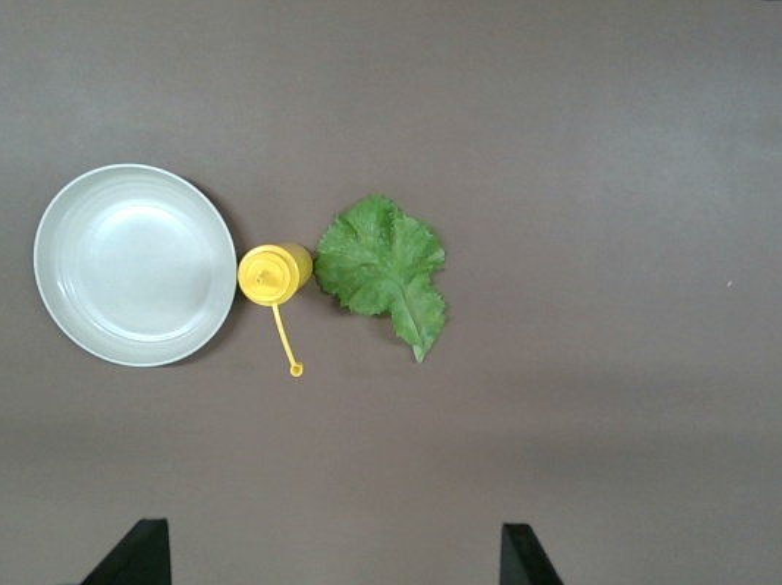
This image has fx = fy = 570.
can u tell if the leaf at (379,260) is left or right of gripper Right
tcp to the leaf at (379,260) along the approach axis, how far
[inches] 16.4 inches
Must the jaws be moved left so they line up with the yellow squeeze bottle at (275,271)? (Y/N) Y
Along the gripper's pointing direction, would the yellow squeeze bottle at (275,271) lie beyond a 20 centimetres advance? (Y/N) Y
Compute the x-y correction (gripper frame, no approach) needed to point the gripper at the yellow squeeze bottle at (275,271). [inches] Left by 2.5 inches, up by 2.8 inches
